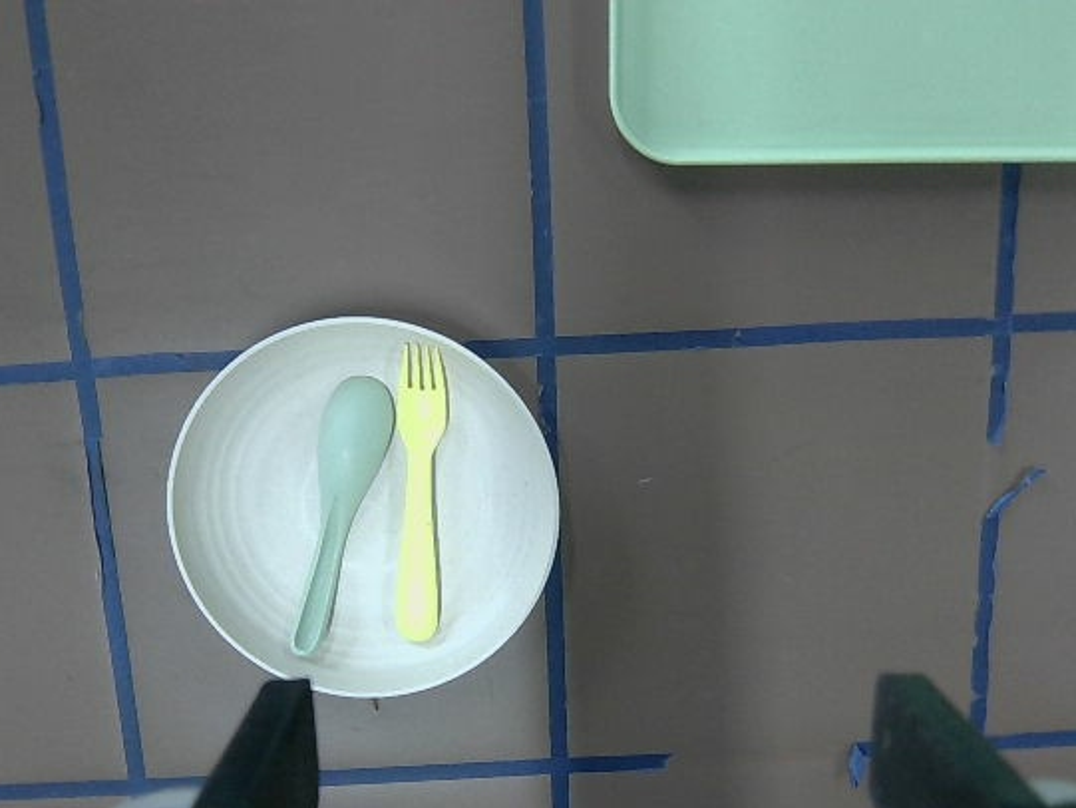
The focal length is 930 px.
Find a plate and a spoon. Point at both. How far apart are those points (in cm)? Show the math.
Plate: pixel (241, 502), depth: about 49.2 cm
Spoon: pixel (357, 426), depth: about 47.6 cm
Offset in the image plane: about 7.5 cm
Depth offset = 49.2 - 47.6 = 1.6 cm
Total distance = sqrt(offset in the image plane^2 + depth offset^2) = sqrt(7.5^2 + 1.6^2) = 7.7 cm
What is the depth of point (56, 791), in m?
0.526
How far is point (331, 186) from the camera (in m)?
0.465
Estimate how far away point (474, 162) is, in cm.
46.4
